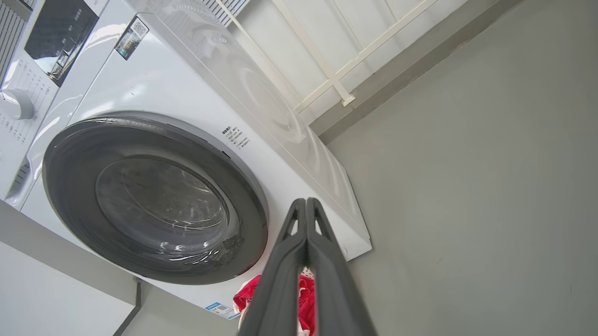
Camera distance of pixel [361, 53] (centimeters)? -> 105.1
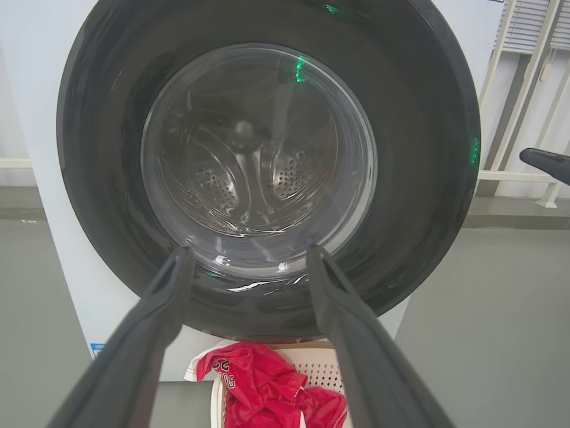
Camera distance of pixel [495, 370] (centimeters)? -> 69.7
